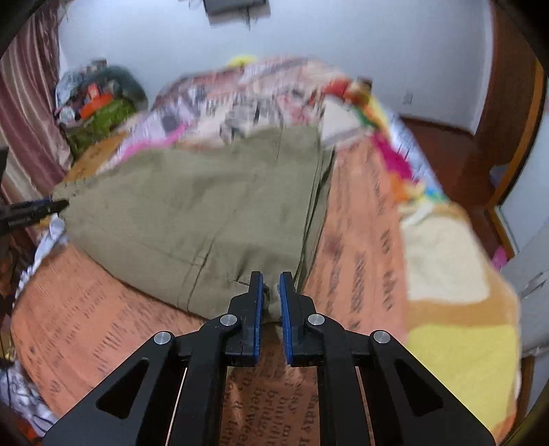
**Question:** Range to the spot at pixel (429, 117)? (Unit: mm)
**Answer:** 1275 millimeters

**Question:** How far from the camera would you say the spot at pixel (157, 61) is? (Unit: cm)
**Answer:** 106.0 centimeters

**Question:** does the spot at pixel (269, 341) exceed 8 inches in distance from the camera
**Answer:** no

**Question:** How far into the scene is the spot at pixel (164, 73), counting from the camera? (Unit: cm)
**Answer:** 115.4 centimeters

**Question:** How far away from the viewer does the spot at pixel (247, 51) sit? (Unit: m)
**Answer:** 1.074 meters

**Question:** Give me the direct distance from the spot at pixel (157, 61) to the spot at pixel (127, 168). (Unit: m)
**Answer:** 1.571 meters

